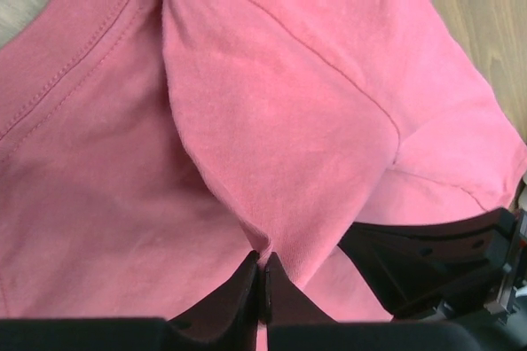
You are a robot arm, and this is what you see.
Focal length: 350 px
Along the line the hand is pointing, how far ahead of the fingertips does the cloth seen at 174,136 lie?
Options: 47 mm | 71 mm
71 mm
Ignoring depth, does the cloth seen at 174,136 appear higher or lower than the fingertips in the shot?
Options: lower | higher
higher
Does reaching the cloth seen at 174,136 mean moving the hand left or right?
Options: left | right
left
